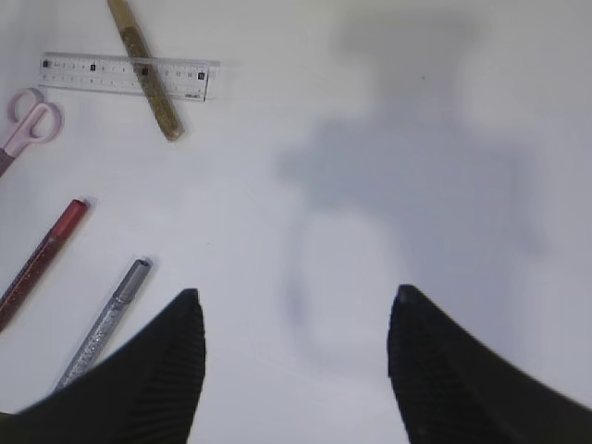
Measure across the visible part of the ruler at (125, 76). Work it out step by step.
True size: about 2.8 cm
Edge pixels: (124, 93), (128, 57)
Apparent size = sqrt((128 - 124)^2 + (93 - 57)^2) = 36 px
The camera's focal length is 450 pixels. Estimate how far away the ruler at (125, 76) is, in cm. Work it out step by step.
Distance from the camera = focal length * true size / apparent size = 450 * 2.8 / 36 = 35.0 cm
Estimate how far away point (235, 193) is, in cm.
34.4
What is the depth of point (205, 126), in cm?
35.4
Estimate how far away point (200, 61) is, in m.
0.359
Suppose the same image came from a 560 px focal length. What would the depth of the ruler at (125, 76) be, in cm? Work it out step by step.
Distance from the camera = focal length * true size / apparent size = 560 * 2.8 / 36 = 43.6 cm
